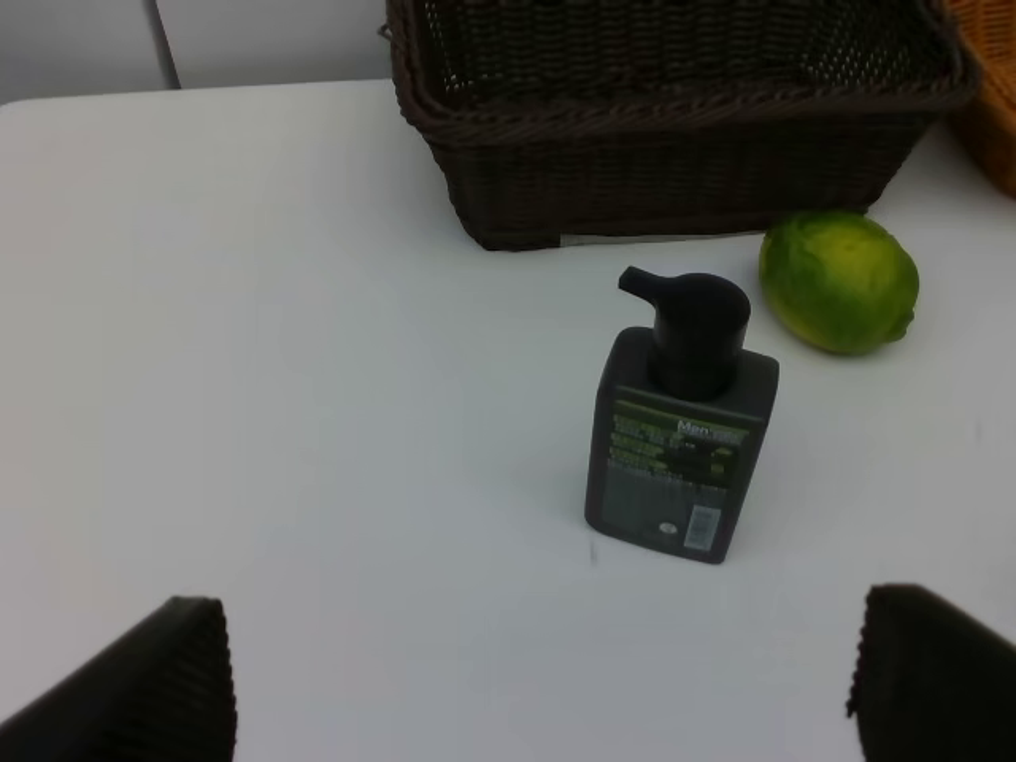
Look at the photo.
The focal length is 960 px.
[request] For the dark bottle, is its width over 8 centimeters?
[reply] no
[request] Find which of the dark basket and the dark bottle lies farther from the camera.
[reply] the dark basket
[request] What is the true 3D distance from the green citrus at (842, 281) to the dark basket at (573, 118)?
[reply] 14.9 centimeters
